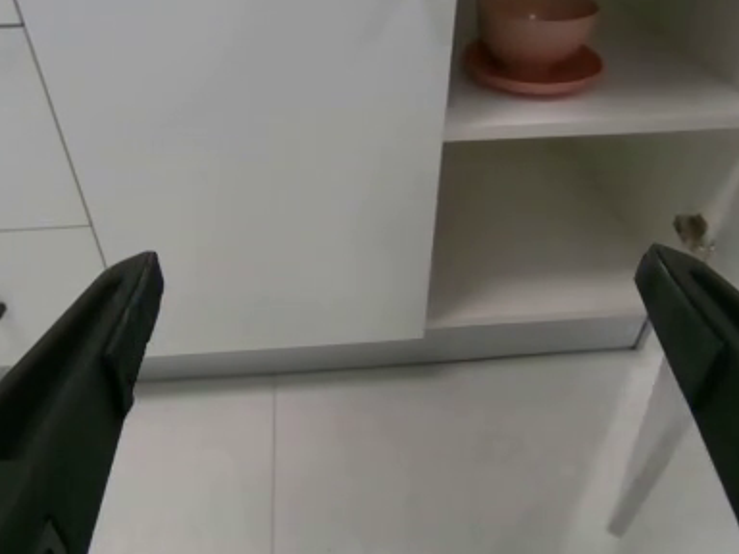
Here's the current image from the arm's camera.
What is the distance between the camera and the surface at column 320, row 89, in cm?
~61.3 centimetres
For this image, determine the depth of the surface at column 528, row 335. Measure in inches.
~37.0 inches
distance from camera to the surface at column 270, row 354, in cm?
~87.8 centimetres
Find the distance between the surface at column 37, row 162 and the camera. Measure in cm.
~63.5 centimetres
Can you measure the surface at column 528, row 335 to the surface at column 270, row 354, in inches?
~15.0 inches
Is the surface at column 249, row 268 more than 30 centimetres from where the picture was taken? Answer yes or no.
Yes
